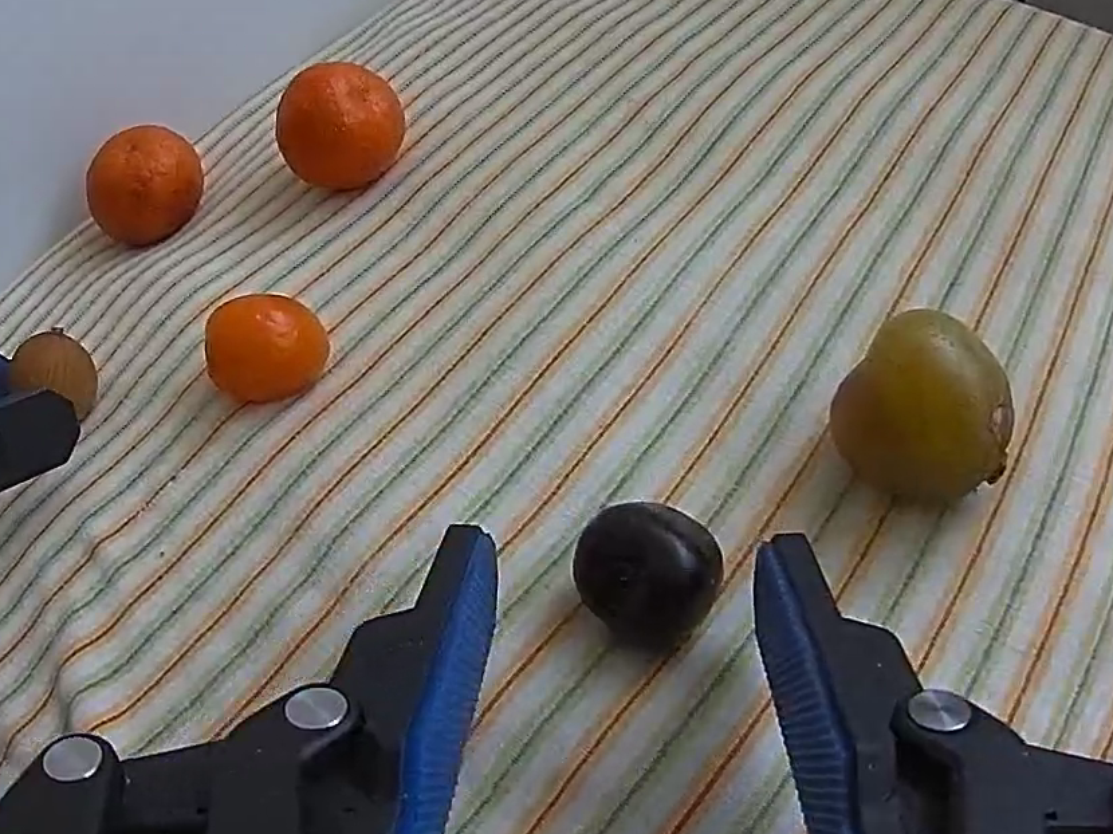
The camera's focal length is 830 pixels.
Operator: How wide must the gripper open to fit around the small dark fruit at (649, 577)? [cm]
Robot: 2.5 centimeters
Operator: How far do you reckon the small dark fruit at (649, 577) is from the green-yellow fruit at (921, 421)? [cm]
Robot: 5.2 centimeters
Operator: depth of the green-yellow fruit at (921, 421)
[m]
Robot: 0.132 meters
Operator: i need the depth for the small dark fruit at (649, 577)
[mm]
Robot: 127 millimeters
